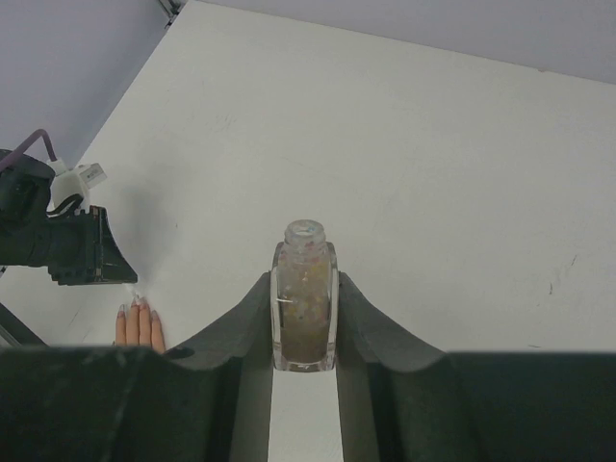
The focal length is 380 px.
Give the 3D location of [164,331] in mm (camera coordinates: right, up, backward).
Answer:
(-216, -143, -558)

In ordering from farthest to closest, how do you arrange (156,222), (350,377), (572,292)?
(156,222)
(572,292)
(350,377)

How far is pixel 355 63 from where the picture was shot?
0.61 meters

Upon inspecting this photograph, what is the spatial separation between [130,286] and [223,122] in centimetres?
31.4

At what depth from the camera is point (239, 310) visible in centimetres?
10.3

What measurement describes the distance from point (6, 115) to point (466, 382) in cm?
86.6

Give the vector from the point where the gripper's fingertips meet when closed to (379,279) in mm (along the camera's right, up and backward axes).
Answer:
(94, -40, -343)

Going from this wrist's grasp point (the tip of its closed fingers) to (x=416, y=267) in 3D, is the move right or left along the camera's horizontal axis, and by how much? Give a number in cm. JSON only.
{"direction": "right", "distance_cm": 14.0}

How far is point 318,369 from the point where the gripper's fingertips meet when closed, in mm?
39

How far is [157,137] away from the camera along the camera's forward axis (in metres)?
0.68

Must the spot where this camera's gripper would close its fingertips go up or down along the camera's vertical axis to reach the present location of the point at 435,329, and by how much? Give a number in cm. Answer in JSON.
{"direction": "down", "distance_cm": 9.7}

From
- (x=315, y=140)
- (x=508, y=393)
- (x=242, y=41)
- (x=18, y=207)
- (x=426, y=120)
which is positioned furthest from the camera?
(x=242, y=41)

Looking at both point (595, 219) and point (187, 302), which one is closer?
point (595, 219)

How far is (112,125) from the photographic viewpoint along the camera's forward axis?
0.73 m

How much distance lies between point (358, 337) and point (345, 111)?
21.56 inches

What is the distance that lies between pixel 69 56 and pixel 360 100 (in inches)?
22.23

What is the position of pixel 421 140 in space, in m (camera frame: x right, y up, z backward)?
(0.160, 0.137, -0.534)

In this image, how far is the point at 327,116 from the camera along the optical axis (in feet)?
1.94

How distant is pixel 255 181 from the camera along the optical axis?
59.3 cm

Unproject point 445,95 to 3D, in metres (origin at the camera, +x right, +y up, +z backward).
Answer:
(0.198, 0.204, -0.544)

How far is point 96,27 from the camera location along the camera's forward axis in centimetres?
72.6

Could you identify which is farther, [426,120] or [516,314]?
[426,120]

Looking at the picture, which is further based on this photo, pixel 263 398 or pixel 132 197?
pixel 132 197

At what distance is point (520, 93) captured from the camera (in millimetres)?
512

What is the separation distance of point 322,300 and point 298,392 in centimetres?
40.7

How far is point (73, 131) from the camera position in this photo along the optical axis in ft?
2.53

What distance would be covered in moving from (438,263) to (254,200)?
28.5 centimetres
